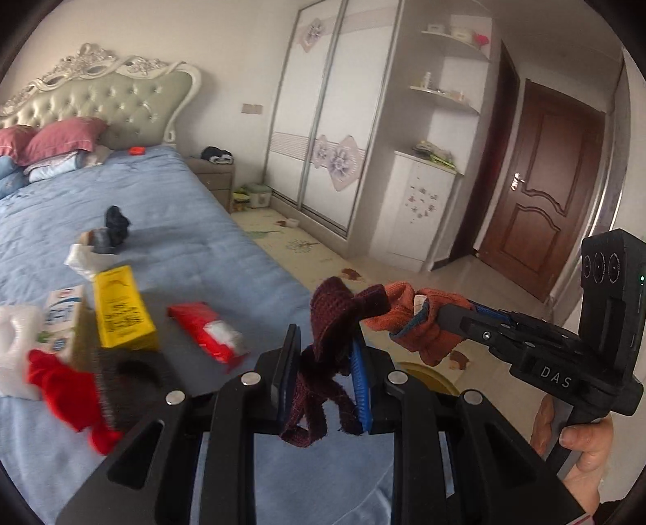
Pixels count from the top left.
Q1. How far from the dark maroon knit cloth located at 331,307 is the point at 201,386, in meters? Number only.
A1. 0.140

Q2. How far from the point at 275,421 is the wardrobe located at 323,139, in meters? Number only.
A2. 1.807

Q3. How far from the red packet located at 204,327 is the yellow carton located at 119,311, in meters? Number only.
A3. 0.085

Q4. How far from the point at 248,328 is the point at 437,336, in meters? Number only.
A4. 0.180

